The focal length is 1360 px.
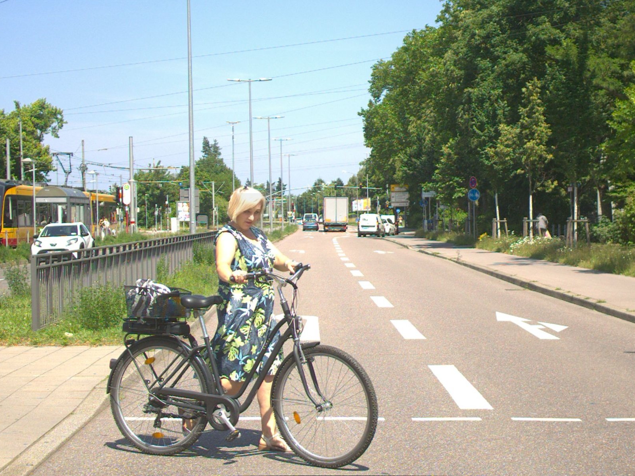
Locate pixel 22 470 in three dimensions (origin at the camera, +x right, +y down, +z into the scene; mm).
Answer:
(-1722, 1347, 7959)

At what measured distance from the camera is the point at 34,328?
15.5m

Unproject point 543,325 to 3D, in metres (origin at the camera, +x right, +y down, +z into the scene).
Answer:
(3.12, 1.20, 18.74)

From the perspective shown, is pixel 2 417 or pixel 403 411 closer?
pixel 2 417

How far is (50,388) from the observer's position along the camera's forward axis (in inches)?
434

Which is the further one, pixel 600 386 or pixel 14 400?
pixel 600 386

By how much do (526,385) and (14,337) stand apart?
6086 mm

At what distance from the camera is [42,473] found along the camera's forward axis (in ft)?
26.0

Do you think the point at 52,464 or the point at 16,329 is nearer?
the point at 52,464

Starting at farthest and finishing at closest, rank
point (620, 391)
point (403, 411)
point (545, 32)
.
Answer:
point (545, 32) → point (620, 391) → point (403, 411)

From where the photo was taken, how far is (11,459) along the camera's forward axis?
8194 mm

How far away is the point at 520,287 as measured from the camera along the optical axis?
1141 inches

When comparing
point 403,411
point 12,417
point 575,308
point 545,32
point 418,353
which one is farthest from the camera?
point 545,32

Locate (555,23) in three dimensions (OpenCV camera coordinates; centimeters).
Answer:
(1025, -918, 5845)

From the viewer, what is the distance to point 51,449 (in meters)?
8.63

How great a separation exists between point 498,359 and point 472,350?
3.08 ft

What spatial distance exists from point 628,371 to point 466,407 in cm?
306

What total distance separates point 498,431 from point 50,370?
4.73 meters

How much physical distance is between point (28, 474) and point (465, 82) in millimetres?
71897

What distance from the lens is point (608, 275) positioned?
3046cm

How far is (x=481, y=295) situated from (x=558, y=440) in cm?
1701

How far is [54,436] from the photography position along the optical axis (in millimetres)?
8973

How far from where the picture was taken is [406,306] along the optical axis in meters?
22.8
